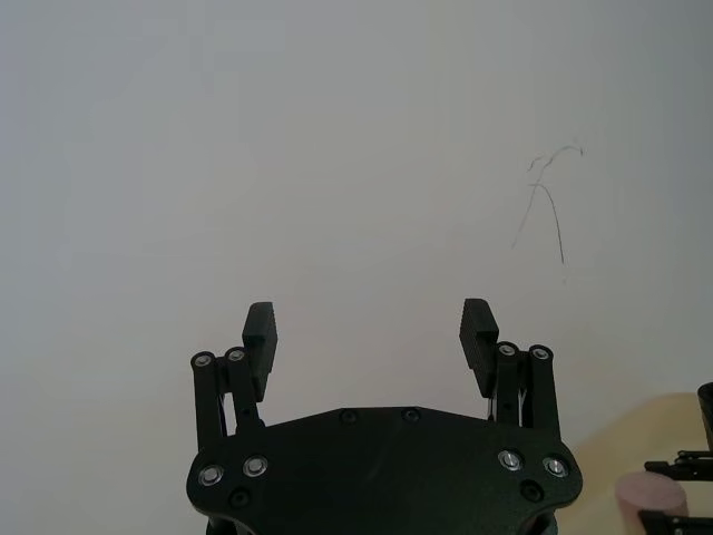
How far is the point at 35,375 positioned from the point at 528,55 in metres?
0.643

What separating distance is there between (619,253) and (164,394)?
1.954 feet

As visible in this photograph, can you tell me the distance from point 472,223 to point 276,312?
0.253m

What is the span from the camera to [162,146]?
0.397 meters

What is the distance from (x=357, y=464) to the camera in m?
0.116

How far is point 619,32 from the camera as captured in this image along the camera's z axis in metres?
0.639

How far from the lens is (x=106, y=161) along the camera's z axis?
1.246ft

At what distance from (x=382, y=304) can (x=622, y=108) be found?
47.3 centimetres

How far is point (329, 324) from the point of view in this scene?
1.475 feet

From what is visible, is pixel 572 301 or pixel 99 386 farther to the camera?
pixel 572 301

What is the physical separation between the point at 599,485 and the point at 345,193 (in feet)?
1.653

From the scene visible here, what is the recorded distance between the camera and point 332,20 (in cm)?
46.8

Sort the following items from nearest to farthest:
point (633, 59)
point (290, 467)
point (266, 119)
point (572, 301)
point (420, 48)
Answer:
1. point (290, 467)
2. point (266, 119)
3. point (420, 48)
4. point (572, 301)
5. point (633, 59)

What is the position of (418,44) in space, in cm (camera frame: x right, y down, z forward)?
(7.0, -25.3, 50.9)

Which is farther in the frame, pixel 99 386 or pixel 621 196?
pixel 621 196

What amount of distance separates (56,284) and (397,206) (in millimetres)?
328

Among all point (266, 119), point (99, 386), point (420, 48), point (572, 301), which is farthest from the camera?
point (572, 301)

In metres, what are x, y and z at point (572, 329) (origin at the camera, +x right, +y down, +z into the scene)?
(0.278, 0.089, 0.569)

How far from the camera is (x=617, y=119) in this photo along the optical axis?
2.053 ft

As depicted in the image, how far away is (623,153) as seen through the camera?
625 millimetres

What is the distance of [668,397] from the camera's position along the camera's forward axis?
626mm

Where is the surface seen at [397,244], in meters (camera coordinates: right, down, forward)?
(0.042, -0.018, 0.483)

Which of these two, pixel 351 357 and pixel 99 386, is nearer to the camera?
pixel 99 386
